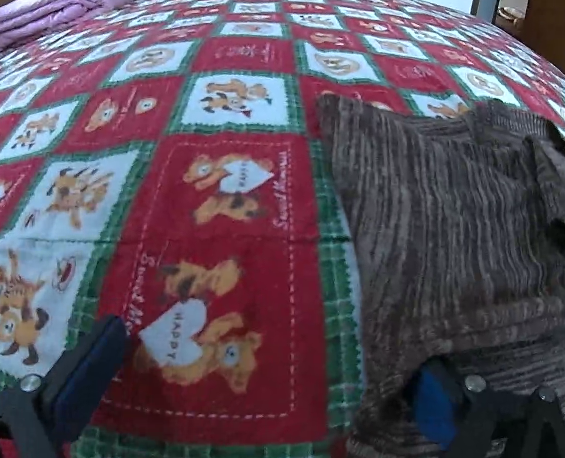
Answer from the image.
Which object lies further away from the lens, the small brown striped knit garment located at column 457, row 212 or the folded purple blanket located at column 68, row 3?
the folded purple blanket
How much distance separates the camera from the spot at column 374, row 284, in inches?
approx. 4.6 in
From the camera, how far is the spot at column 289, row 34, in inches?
approx. 12.5 in
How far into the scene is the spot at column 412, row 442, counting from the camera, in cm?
approx. 7.9 cm
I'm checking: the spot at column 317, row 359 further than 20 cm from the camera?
nope
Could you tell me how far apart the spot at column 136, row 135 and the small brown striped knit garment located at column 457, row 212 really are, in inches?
approx. 7.9 in
